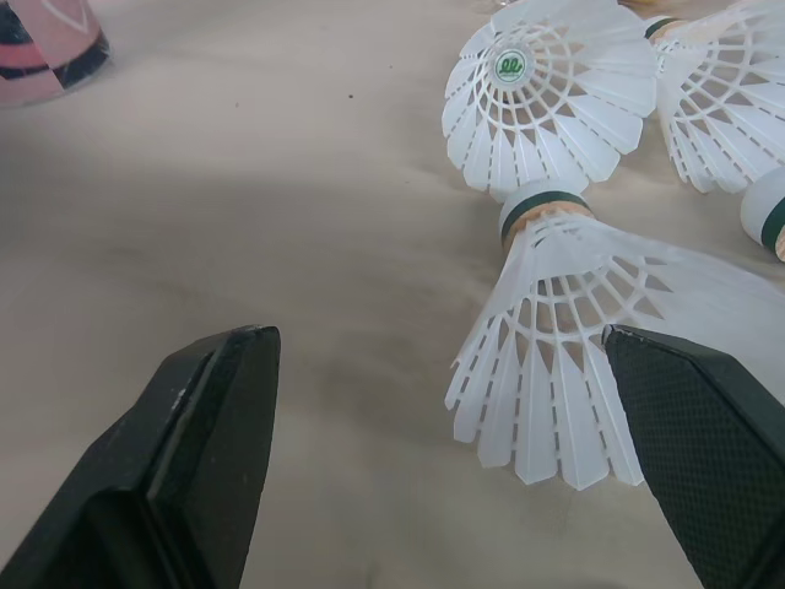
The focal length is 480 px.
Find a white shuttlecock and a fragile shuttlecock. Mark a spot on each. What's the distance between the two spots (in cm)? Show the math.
White shuttlecock: at (552, 86), depth ~ 18.2 cm
Fragile shuttlecock: at (720, 88), depth ~ 18.4 cm
Difference in the image plane ~ 6.6 cm
Depth difference = 18.4 - 18.2 = 0.2 cm
Total distance = sqrt(difference in the image plane**2 + depth difference**2) = sqrt(6.6**2 + 0.2**2) = 6.6 cm
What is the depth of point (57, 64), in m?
0.23
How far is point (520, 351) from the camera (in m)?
0.13
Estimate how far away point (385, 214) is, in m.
0.18
